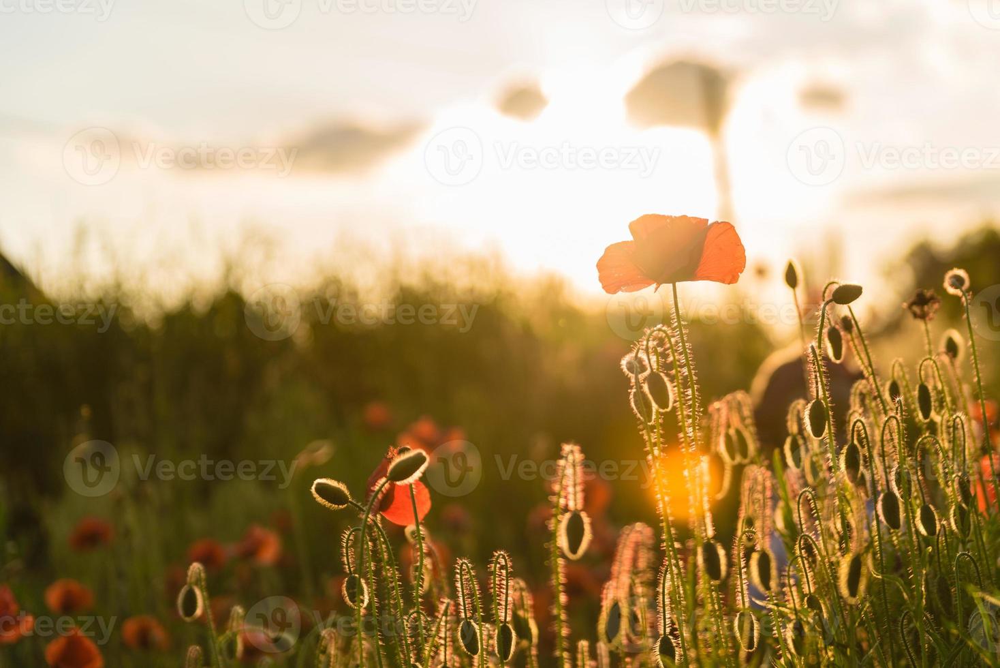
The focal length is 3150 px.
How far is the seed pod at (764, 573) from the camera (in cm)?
145.6
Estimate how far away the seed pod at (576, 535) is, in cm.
143.0
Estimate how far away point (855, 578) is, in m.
1.407
